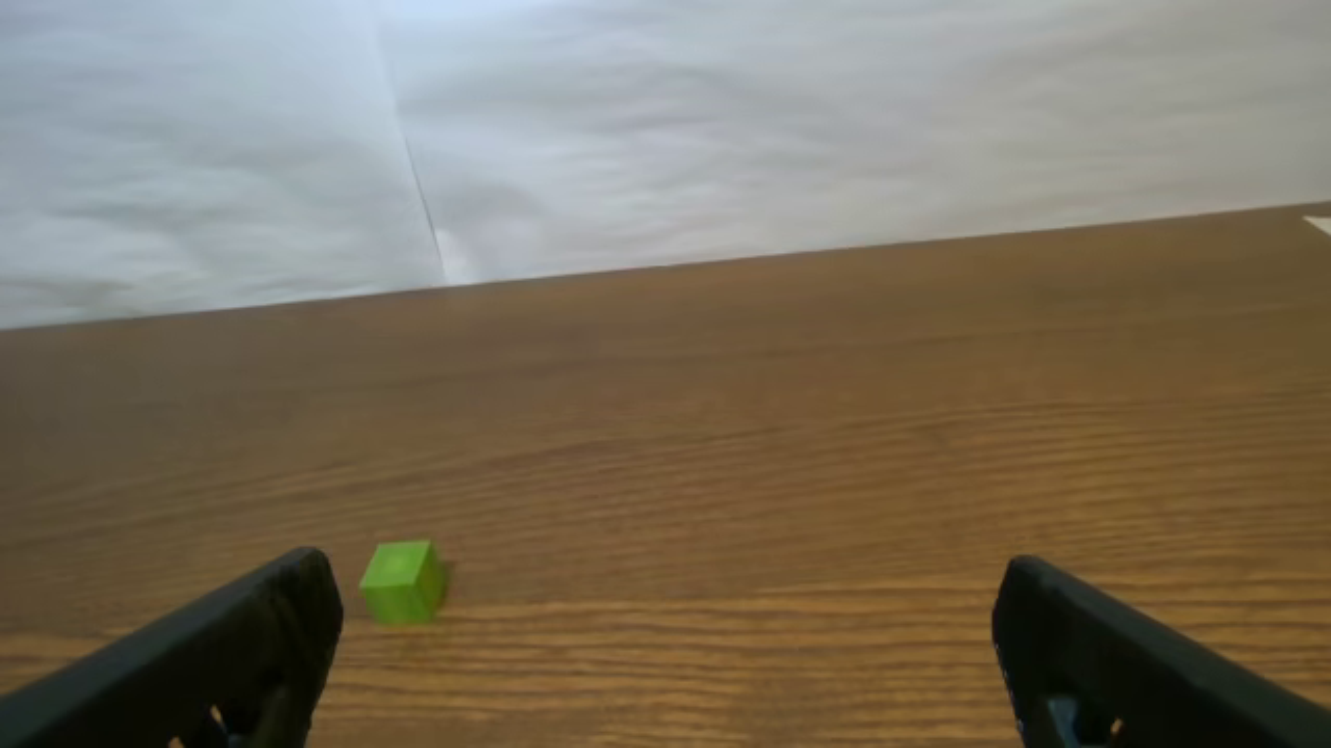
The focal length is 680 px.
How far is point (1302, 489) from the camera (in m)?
0.33
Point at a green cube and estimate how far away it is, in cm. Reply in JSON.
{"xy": [402, 578], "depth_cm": 31.5}
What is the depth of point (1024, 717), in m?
0.09
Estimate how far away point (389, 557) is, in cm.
32.8
